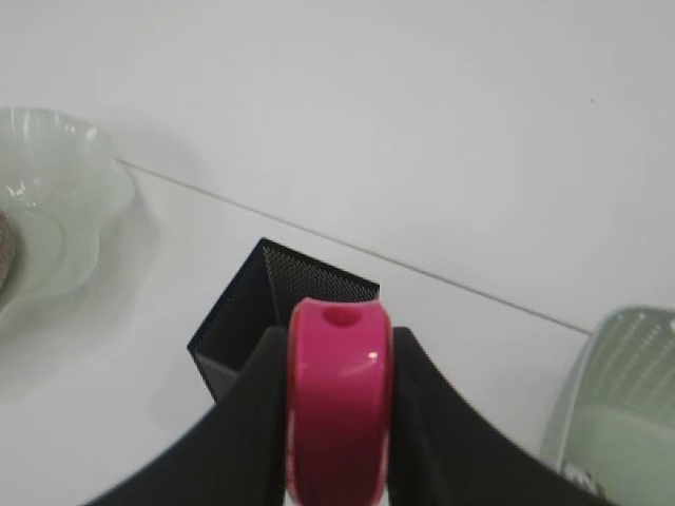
* **farther from viewpoint pixel (99,440) vs pixel (415,484):** pixel (99,440)
* **camera depth of pixel (130,124):** 50.3 centimeters
* **pixel (284,32) distance to camera:** 59.1 centimeters
* **depth gap pixel (236,218) vs pixel (439,438):** 36.0 centimeters
* **depth reading for pixel (160,178):** 46.3 centimeters
